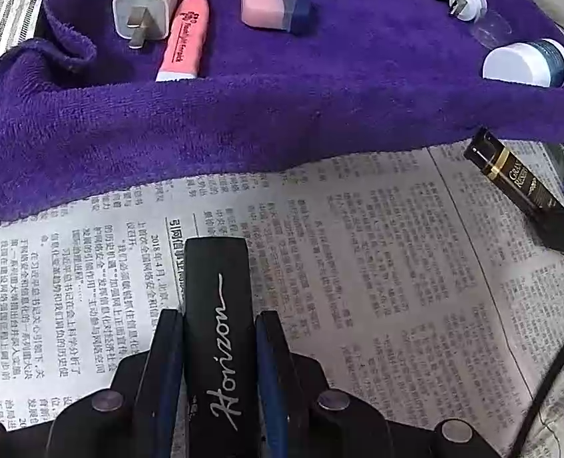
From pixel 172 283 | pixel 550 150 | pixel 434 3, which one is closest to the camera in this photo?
pixel 172 283

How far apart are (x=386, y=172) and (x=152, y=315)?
0.11 metres

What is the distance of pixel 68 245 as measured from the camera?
0.418 feet

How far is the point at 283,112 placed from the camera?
0.14 metres

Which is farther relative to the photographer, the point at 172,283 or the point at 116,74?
the point at 116,74

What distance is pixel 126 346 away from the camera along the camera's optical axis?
118mm

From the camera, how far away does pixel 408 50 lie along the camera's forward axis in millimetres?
211

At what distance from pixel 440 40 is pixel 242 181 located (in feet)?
0.56

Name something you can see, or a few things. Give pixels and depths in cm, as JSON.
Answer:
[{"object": "newspaper", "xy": [38, 263], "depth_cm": 12.2}, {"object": "pink-and-blue eraser", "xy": [278, 6], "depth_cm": 17.9}, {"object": "pink tube", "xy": [184, 36], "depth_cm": 16.2}, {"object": "white charger", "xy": [144, 6], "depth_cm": 15.6}, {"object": "purple towel", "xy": [291, 90], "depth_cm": 13.3}]

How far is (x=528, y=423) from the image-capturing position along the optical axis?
0.424 ft

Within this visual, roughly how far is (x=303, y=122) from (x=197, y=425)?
0.10 m

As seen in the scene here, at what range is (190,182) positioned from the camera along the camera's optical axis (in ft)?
0.49

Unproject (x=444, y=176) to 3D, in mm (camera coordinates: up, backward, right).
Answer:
(24, -179, 76)

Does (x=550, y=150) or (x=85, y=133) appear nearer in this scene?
(x=85, y=133)

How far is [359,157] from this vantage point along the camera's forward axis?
0.565ft

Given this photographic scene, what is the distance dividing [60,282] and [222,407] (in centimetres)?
6.8

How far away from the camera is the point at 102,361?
114 millimetres

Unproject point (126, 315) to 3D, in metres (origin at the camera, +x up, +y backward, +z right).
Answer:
(-0.028, -0.123, -0.049)
